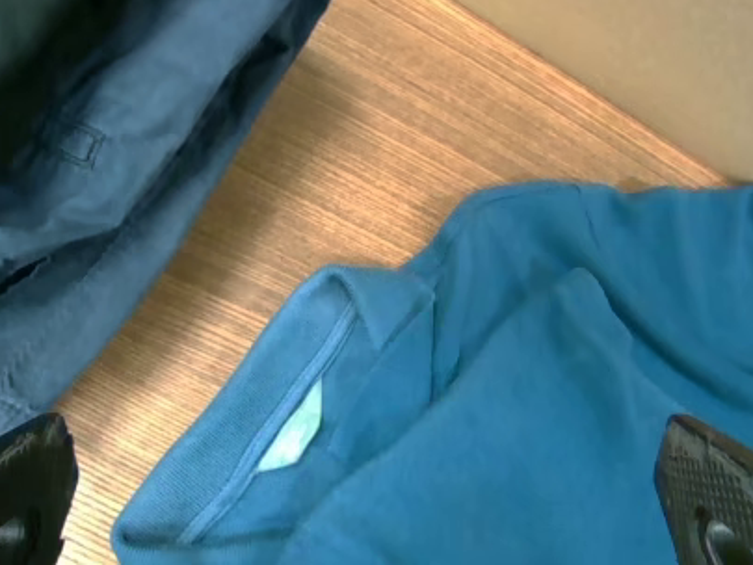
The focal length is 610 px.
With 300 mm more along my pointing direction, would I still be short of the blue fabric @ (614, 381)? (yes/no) no
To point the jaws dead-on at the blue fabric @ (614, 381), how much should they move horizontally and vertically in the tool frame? right 142 mm; down 159 mm
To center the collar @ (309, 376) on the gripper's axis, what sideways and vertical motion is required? left 29 mm; down 121 mm
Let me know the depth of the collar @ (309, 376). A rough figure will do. around 295 mm
